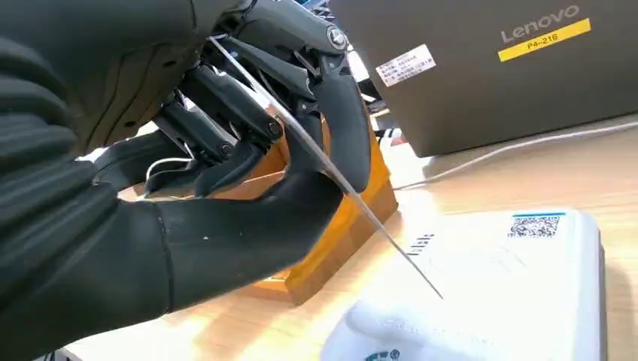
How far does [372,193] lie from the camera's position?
0.318 m

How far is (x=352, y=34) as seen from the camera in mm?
371

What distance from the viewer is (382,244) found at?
0.916ft
